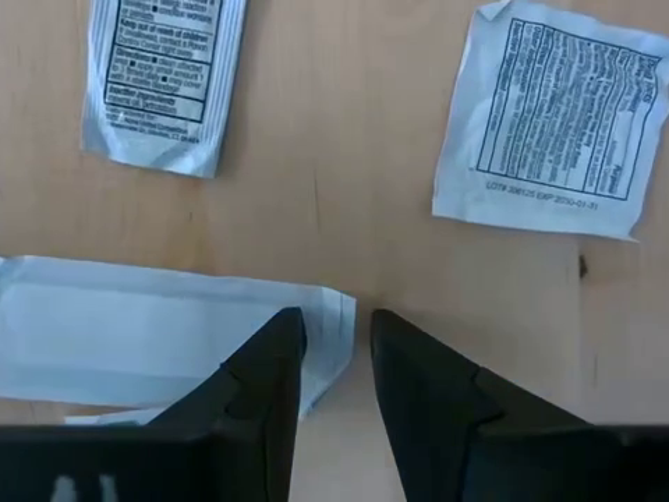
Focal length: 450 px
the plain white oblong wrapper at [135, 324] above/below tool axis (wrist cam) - up by 0.008 metres
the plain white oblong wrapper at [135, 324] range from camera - 0.097 metres
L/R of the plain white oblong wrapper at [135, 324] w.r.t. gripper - left
